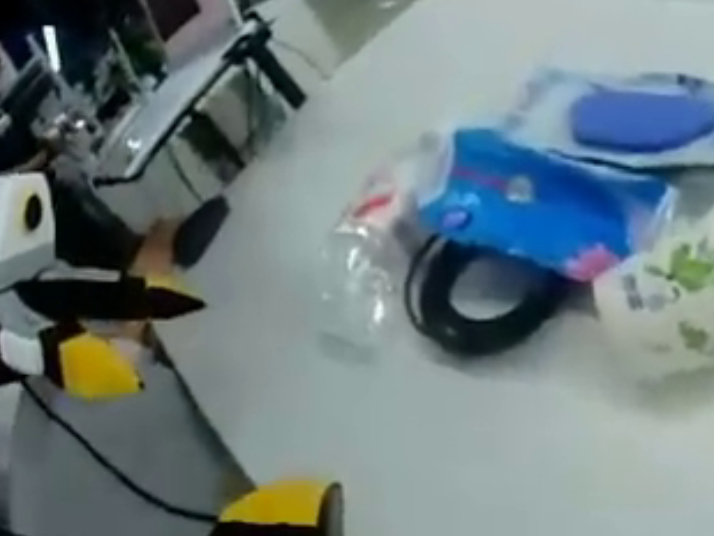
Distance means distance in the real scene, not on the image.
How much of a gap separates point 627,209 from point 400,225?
14.2cm

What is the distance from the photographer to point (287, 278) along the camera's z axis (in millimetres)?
438

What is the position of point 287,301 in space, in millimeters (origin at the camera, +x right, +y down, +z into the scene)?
(-60, 28, 415)

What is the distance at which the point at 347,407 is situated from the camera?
1.005 ft

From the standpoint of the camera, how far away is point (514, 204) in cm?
27.0

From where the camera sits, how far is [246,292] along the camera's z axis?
472 mm

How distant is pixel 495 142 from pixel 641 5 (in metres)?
0.298

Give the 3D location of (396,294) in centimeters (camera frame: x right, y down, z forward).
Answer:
(2.7, 1.8, 33.8)

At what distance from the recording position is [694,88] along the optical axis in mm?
267

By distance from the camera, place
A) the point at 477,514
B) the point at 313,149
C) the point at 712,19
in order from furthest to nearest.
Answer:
the point at 313,149
the point at 712,19
the point at 477,514

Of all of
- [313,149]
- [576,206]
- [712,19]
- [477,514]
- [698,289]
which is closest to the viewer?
[698,289]

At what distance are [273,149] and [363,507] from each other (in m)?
0.514

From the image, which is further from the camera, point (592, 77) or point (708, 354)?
point (592, 77)

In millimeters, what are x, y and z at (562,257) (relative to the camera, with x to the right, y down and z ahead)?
(105, -5, 233)

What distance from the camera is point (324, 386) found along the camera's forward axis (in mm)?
330

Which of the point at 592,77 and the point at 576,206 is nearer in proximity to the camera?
the point at 576,206

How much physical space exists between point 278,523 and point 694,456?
6.99 inches

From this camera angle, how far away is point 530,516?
0.196 metres

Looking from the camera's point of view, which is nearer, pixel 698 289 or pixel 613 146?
pixel 698 289

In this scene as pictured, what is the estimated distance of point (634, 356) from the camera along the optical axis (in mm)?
172

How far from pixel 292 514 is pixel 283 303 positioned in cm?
33.1

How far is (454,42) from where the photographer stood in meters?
0.546

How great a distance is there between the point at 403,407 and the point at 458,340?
5.3 cm
